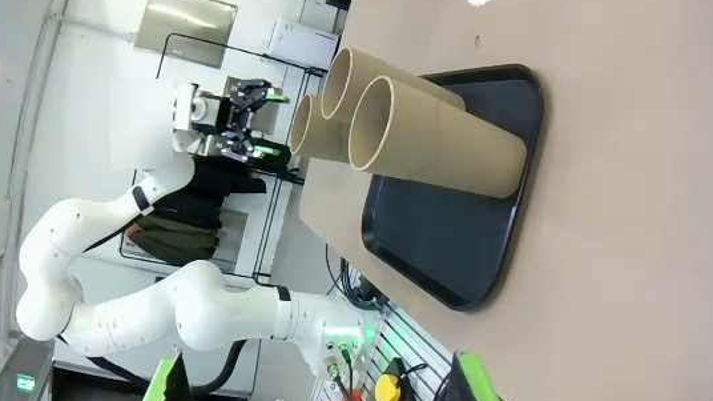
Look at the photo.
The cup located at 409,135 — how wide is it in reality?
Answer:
7.4 centimetres.
